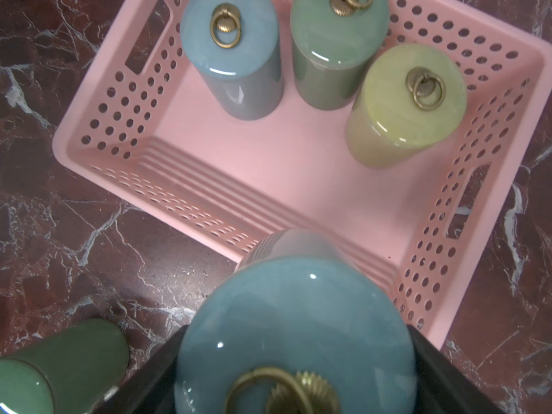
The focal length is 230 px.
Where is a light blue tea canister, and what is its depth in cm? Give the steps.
Pixel: (297, 341)
Opposite edges: (191, 322), (403, 322)
Apparent size = 403 - 191 = 212 px
Physical size ≈ 6.8 cm
Distance = focal length · physical size / apparent size = 230 · 6.8 / 212 = 7.4 cm
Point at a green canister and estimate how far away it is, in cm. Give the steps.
Pixel: (410, 104)
Opposite edges: (377, 59), (424, 148)
Apparent size = √((424 - 377)² + (148 - 59)²) = 101 px
Physical size ≈ 7.4 cm
Distance = focal length · physical size / apparent size = 230 · 7.4 / 101 = 16.9 cm
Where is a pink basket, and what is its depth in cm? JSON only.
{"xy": [235, 180], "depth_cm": 26.6}
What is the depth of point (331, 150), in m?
0.265
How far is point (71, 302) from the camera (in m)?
0.263
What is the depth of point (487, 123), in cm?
22.1
